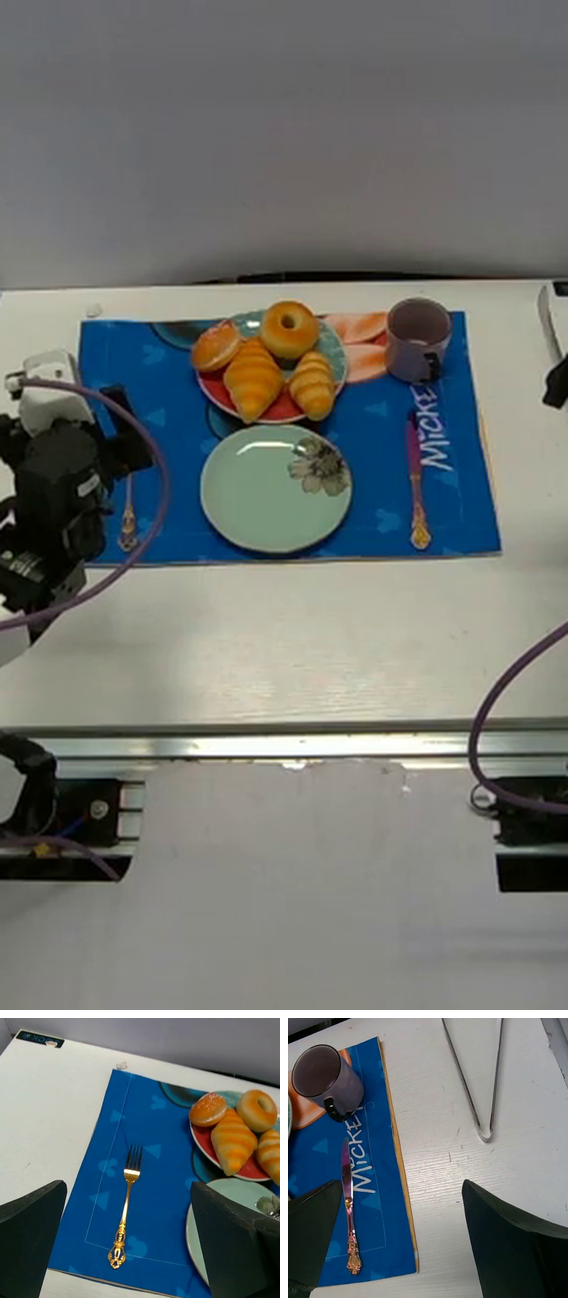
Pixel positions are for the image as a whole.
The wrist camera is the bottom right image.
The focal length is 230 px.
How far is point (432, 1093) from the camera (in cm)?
38.1
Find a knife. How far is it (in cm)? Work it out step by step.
Location: (348, 1210)
Endpoints: (347, 1140), (355, 1275)
Apparent size = √((355 − 347)² + (1275 − 1140)²) = 135 px
Real size ≈ 22.3 cm
Depth = focal length × real size / apparent size = 230 × 22.3 / 135 = 38.0 cm
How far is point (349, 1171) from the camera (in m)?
0.39
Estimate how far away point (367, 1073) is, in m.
0.42
